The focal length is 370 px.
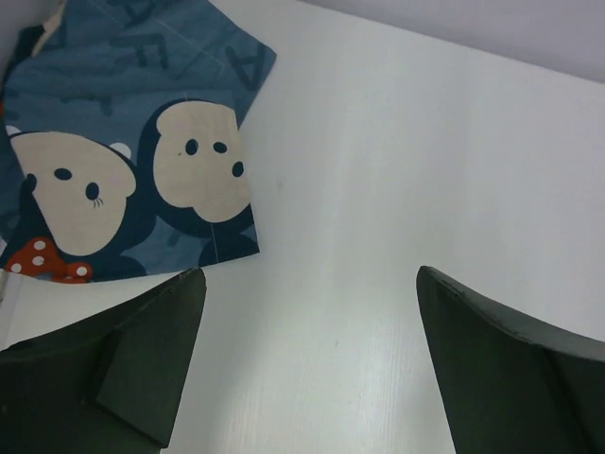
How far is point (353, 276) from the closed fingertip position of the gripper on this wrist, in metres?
0.302

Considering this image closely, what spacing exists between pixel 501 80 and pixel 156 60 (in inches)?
18.21

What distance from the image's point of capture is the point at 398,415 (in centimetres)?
43.1

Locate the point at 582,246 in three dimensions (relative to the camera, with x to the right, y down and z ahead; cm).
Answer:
(37.8, 2.6, 50.1)

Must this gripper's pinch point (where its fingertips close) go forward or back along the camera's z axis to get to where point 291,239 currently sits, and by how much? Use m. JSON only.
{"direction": "forward", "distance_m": 0.289}

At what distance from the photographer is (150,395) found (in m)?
0.100

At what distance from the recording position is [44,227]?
0.395 m

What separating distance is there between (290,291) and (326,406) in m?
0.136

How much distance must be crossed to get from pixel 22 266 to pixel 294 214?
296 mm

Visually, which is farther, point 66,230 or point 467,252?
point 467,252

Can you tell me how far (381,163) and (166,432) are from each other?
1.344 ft

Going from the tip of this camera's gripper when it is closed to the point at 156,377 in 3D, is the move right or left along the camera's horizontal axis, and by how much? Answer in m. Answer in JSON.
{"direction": "left", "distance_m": 0.043}

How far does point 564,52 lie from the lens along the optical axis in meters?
0.512

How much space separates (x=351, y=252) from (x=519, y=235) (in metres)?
0.233

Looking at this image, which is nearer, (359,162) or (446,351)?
(446,351)

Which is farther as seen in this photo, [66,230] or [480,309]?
[66,230]

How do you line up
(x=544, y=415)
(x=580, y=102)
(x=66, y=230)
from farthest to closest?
1. (x=580, y=102)
2. (x=66, y=230)
3. (x=544, y=415)

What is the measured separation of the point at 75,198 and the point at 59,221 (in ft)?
0.100

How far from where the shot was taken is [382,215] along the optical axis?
46.0cm

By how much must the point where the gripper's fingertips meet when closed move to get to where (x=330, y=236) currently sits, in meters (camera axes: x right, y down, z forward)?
(0.027, -0.008, 0.297)

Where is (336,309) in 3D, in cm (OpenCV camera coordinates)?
(3.4, 9.7, 43.6)

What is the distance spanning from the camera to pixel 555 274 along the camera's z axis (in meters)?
0.488

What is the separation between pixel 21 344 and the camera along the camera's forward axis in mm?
74

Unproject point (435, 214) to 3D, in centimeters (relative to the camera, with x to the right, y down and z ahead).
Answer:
(16.4, -1.7, 47.1)

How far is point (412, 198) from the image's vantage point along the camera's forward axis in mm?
469

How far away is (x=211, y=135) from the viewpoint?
0.440m

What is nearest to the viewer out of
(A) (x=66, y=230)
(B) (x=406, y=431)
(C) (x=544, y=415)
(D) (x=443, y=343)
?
(C) (x=544, y=415)
